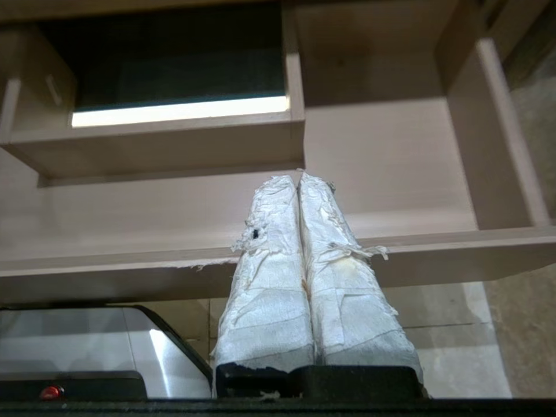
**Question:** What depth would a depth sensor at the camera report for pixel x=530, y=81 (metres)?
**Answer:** ~0.586 meters

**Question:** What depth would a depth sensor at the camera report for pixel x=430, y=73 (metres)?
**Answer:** ~0.633 meters

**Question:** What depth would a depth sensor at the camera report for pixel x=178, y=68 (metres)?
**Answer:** ~0.709 meters

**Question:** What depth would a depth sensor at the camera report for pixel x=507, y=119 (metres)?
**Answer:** ~0.471 meters

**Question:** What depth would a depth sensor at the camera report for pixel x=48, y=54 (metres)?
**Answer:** ~0.589 meters

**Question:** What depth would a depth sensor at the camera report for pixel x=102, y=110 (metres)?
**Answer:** ~0.677 meters

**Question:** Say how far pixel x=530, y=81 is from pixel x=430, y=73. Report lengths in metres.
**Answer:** ~0.148 meters

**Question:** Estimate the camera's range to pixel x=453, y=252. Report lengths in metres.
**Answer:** ~0.338 meters

